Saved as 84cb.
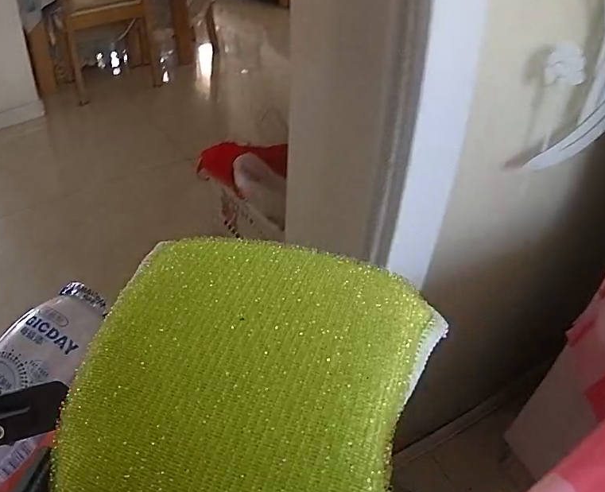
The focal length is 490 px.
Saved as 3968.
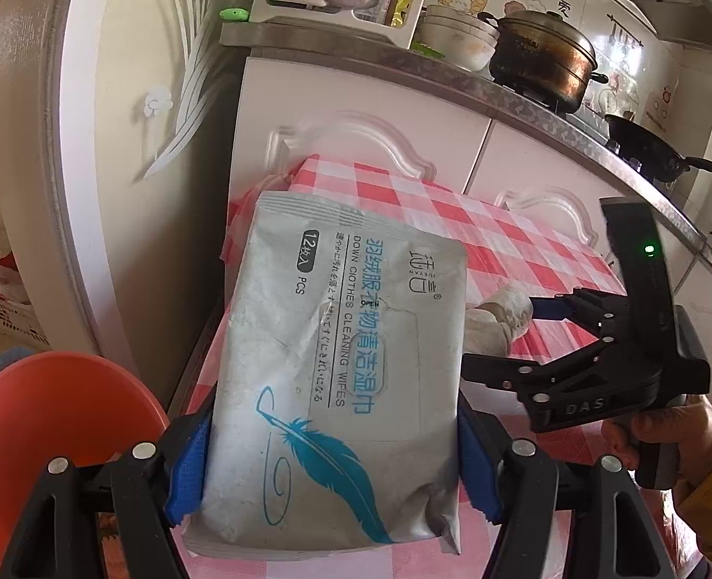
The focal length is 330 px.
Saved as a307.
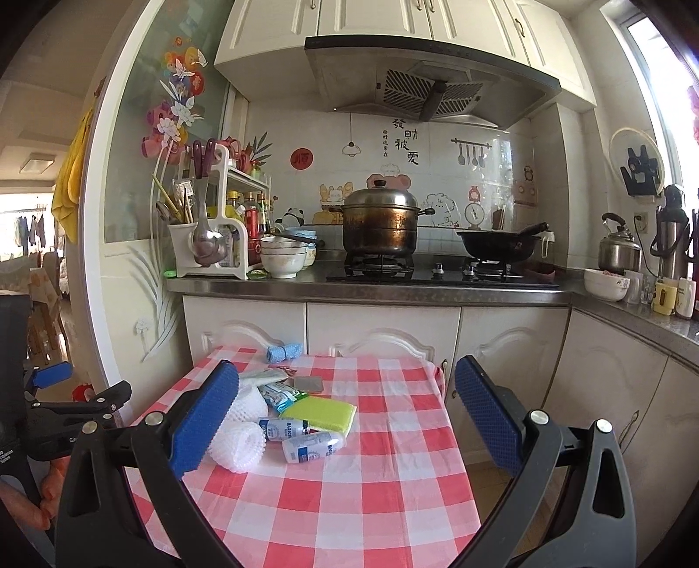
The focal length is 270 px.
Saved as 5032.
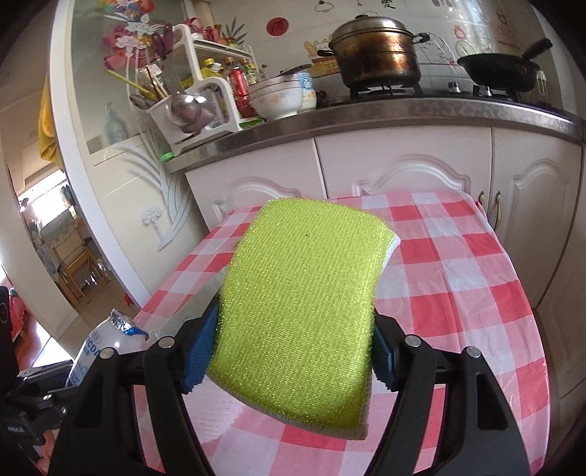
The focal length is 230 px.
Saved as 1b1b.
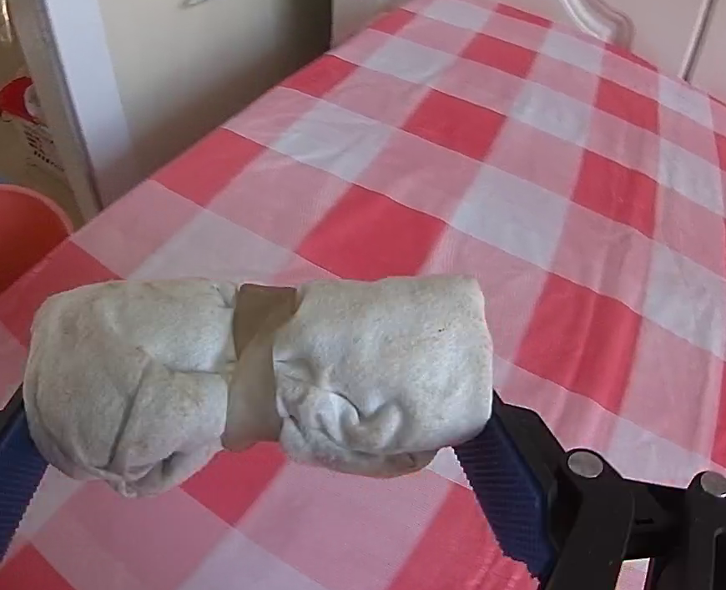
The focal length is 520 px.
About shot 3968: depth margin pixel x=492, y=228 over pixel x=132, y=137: 12 cm.
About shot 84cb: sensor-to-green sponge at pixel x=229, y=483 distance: 9 cm.
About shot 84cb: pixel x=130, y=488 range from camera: 8 cm.
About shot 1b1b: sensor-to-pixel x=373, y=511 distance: 17 cm.
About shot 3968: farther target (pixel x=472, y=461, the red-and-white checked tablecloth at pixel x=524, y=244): The red-and-white checked tablecloth at pixel x=524, y=244.
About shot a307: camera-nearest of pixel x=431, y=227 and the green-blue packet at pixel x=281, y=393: The green-blue packet at pixel x=281, y=393.
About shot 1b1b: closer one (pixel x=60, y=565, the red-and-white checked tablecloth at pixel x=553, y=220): Pixel x=60, y=565.
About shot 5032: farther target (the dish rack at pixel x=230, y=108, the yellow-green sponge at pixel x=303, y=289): The dish rack.
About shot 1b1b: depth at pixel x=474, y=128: 31 cm.
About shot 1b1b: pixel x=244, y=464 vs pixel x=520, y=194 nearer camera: Pixel x=244, y=464.
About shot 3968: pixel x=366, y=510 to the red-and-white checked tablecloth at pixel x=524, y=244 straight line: 45 cm.
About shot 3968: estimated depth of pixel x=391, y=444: 9 cm.
